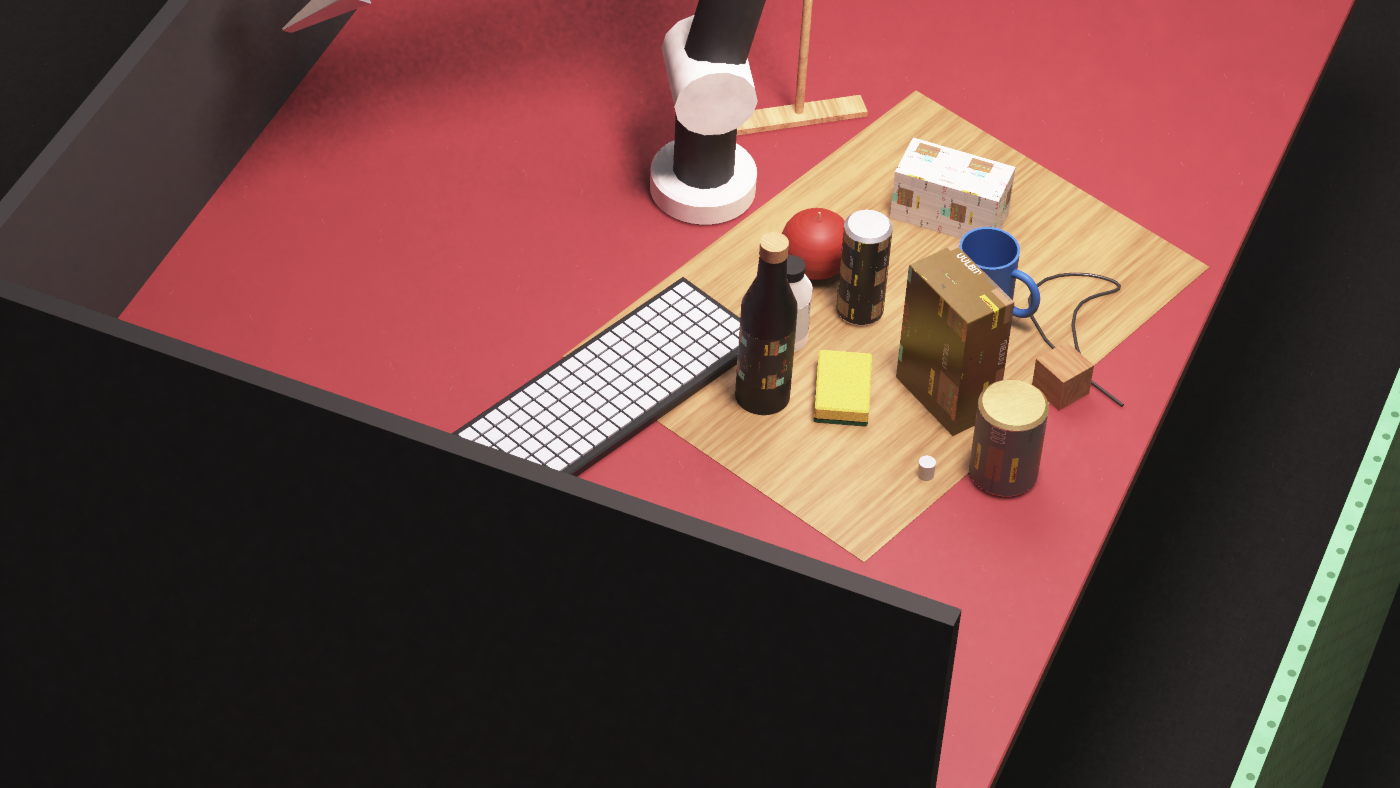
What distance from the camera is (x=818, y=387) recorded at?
150.51 inches

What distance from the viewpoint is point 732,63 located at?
12.757ft

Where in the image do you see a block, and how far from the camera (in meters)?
(1063,375), 3.822 meters

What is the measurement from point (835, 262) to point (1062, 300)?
0.261 m

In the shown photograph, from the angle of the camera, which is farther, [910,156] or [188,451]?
[910,156]

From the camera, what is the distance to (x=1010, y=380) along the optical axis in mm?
3722

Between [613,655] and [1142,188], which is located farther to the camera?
[1142,188]

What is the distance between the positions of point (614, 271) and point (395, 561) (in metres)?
0.885

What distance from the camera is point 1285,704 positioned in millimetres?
3349

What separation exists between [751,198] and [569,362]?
0.340 meters

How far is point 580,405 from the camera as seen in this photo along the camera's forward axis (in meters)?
3.800

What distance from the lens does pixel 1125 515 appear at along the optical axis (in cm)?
481.9

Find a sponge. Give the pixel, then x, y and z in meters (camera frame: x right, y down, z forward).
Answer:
(843,388), at (0.155, -0.006, 3.823)

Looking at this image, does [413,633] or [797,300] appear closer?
[413,633]

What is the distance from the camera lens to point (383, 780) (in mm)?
3395

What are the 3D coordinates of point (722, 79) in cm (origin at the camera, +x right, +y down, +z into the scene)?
(2.5, -34.5, 388.1)

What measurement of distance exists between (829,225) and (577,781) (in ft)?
2.933

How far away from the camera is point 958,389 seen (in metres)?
3.761

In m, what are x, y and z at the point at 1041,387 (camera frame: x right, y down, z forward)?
(0.372, -0.007, 3.854)
